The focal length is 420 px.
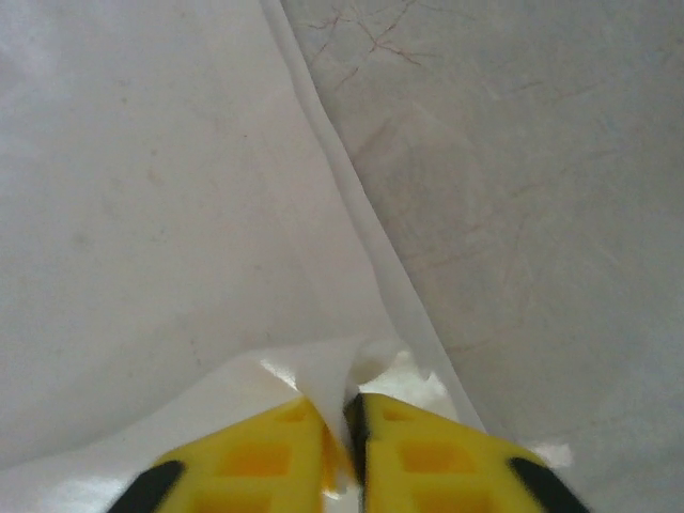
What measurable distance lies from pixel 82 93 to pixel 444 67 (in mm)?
114

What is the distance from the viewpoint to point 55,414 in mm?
159

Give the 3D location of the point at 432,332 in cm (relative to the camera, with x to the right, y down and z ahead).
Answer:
(2.9, 2.3, 12.8)

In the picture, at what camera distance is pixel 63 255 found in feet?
0.481

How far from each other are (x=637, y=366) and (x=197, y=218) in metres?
0.140

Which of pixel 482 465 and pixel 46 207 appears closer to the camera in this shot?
pixel 482 465

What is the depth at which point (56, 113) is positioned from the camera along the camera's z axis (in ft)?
0.452

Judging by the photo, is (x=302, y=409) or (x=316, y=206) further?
(x=316, y=206)

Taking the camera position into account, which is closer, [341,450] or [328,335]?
[341,450]

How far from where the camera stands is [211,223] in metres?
0.135

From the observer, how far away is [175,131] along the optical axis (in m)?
0.132

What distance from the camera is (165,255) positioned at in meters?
0.140

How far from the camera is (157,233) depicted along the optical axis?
13.9cm

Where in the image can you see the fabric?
(331,370)

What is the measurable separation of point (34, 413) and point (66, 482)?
0.097 ft

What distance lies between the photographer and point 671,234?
4.42 inches

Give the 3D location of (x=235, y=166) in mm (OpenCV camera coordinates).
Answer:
(-31, -29, 130)

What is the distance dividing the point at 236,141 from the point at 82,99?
0.179 feet
